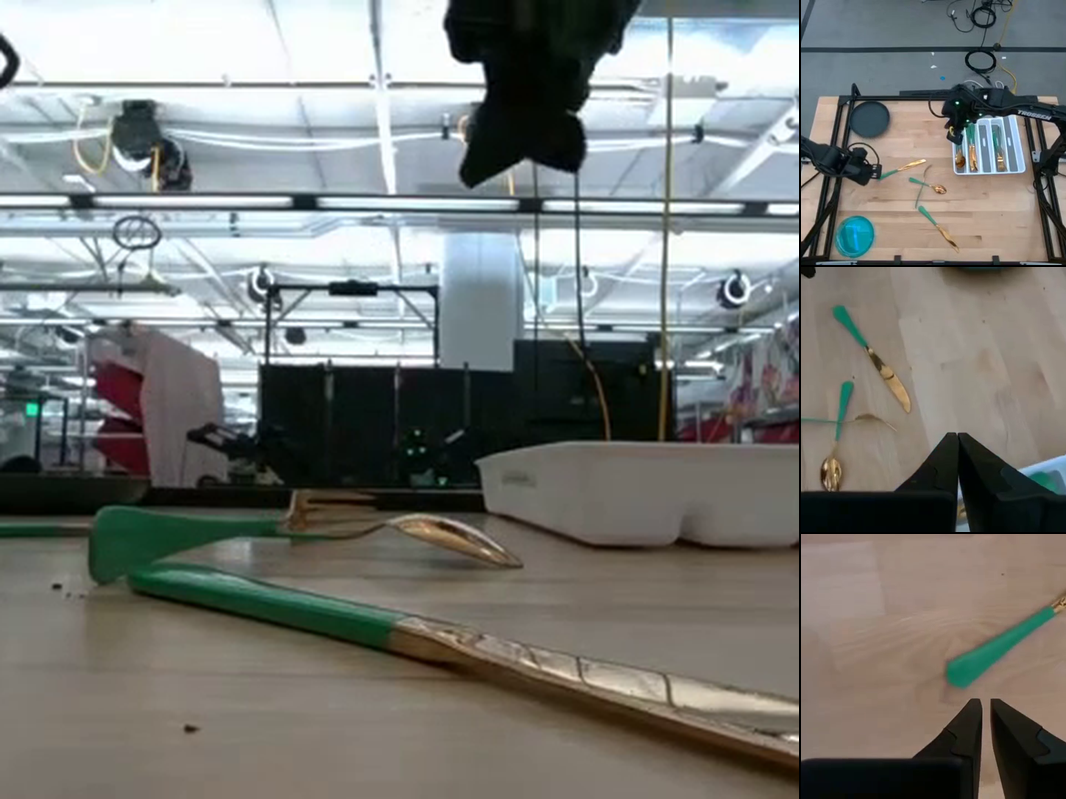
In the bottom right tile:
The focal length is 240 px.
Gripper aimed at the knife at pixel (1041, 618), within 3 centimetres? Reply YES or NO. NO
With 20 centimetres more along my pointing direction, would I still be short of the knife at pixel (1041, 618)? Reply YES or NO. NO
